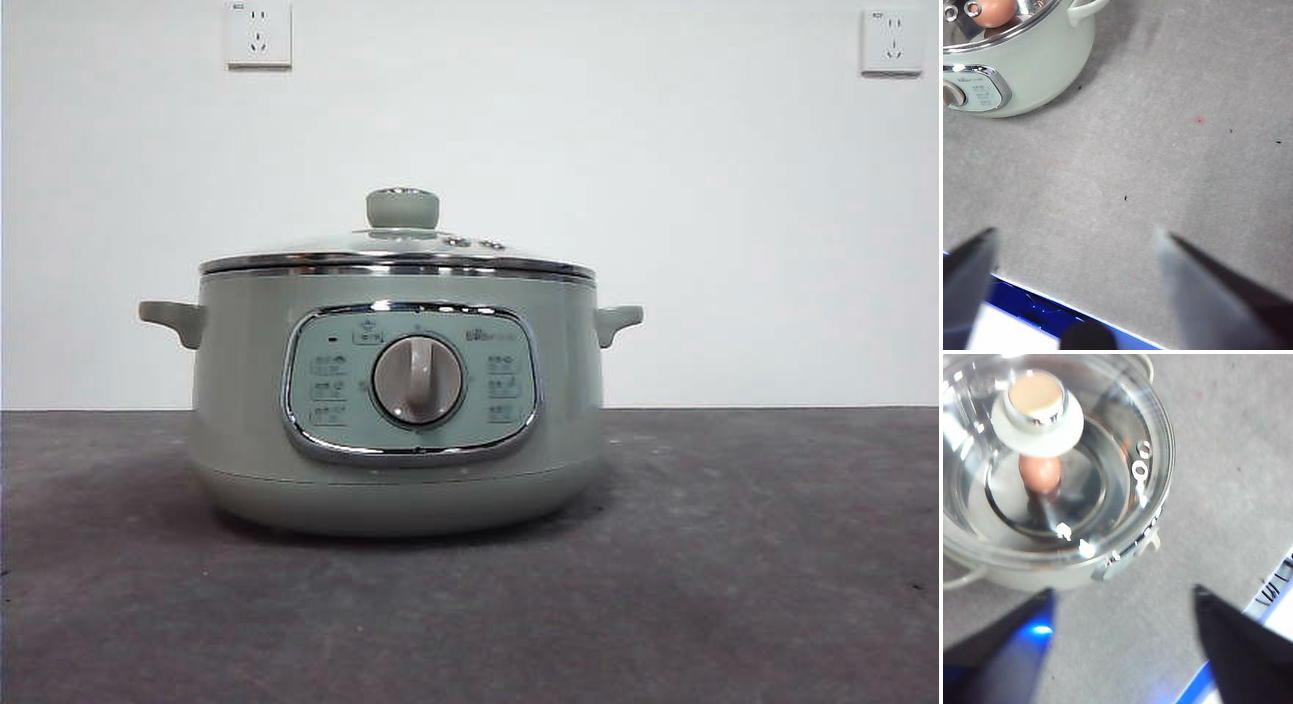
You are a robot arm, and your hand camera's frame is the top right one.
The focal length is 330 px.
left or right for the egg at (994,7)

left

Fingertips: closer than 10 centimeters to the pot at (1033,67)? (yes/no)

No

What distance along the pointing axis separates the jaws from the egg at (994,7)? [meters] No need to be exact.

0.31

